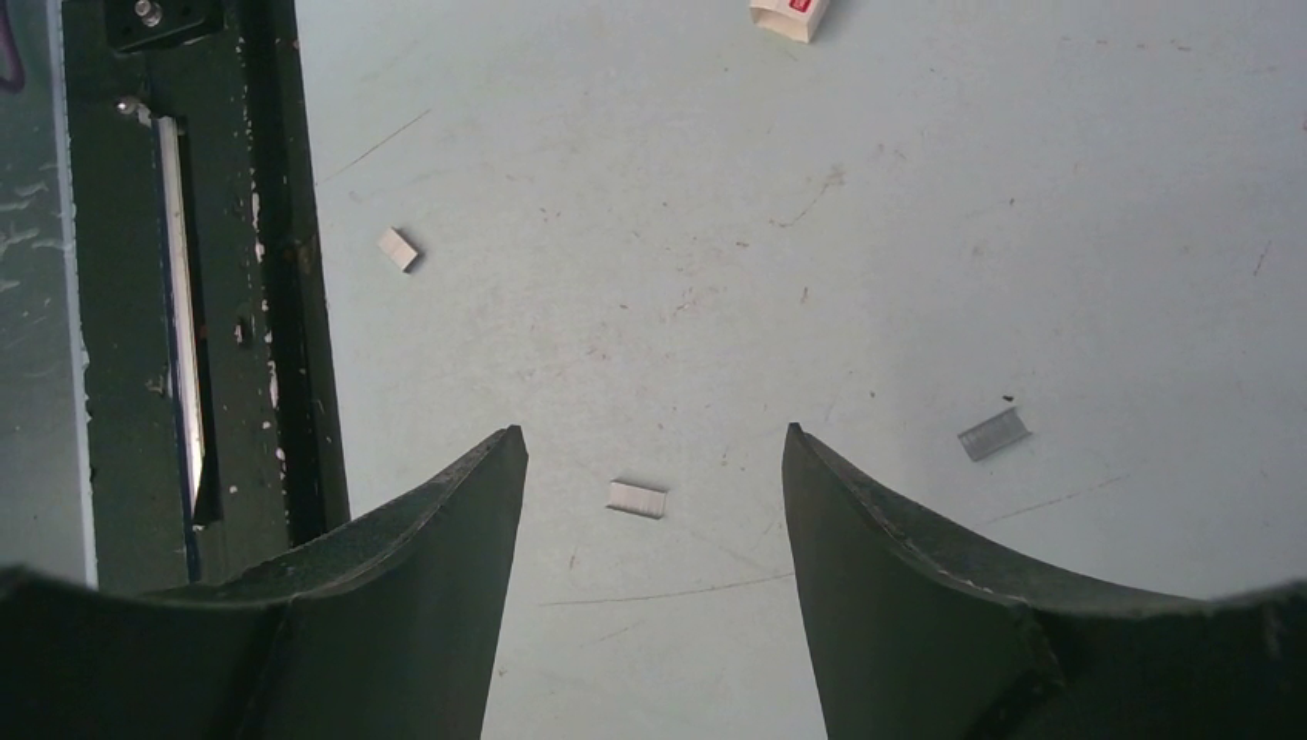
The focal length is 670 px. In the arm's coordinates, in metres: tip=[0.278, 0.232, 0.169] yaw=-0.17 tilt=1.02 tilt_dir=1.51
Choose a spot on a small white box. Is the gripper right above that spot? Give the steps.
Small white box: at (796, 30)
Going straight down, the gripper lands at: (717, 445)
Offset right in the image ≈ 0.041 m
Offset up in the image ≈ 0.190 m
Image right, in the arm's axes = (cos(yaw), sin(yaw)) = (cos(-0.17), sin(-0.17)) = (0.986, -0.169)
Image up, in the arm's axes = (-sin(yaw), cos(yaw)) = (0.169, 0.986)
Move = offset right · image right + offset up · image up = 0.041 · (0.986, -0.169) + 0.190 · (0.169, 0.986) = (0.073, 0.180) m
New position = tip + move = (0.278, 0.232) + (0.073, 0.180) = (0.351, 0.412) m
Distance to move = √(0.073² + 0.180²) = 0.194 m
Lined up (within 0.02 m)? 0.194 ≥ 0.02, so no
